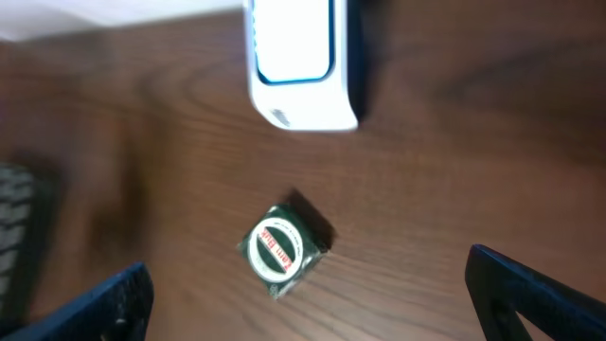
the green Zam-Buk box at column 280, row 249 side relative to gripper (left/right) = left
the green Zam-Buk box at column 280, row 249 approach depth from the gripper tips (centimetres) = 14.7
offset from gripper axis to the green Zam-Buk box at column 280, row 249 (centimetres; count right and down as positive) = -1.8, 10.7
